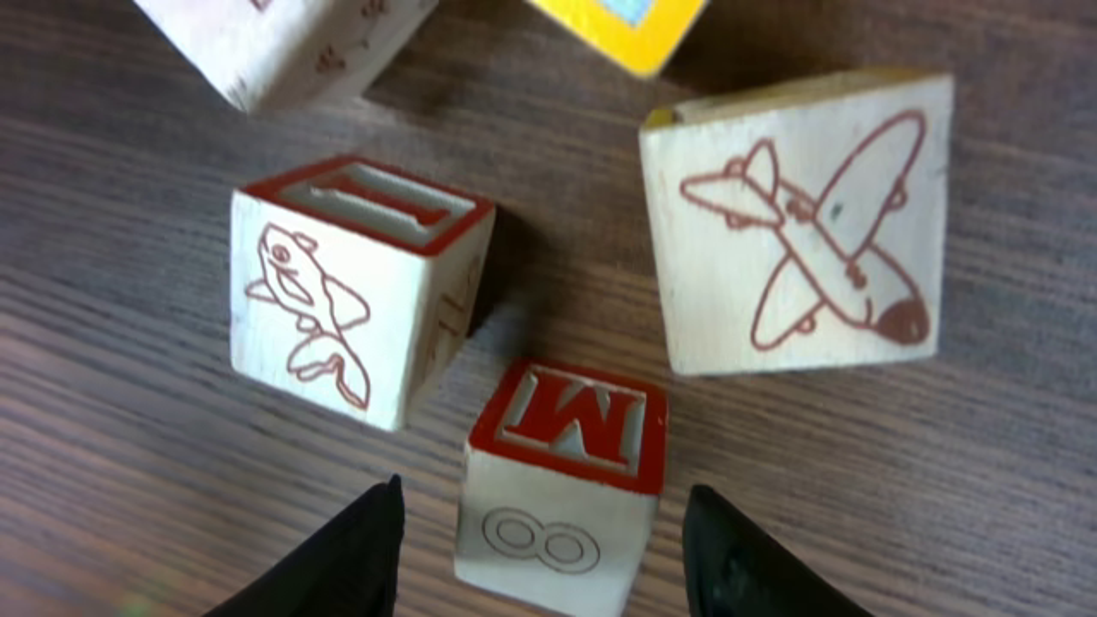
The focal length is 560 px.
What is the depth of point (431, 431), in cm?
12.3
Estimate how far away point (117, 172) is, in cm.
11.2
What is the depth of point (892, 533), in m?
0.11
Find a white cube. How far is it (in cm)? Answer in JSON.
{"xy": [360, 240], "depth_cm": 7.1}
